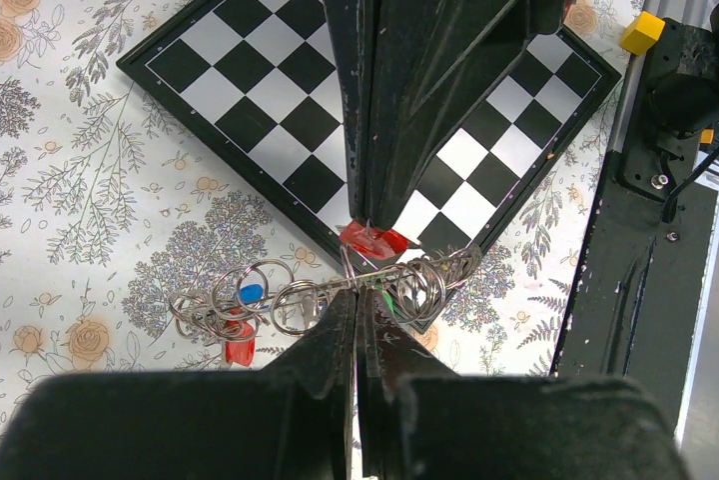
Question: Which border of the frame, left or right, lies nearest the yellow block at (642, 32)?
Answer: right

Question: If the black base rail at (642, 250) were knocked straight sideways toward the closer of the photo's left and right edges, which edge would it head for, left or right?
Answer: right

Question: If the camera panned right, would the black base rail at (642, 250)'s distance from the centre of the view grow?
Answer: no

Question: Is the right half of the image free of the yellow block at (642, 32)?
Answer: no

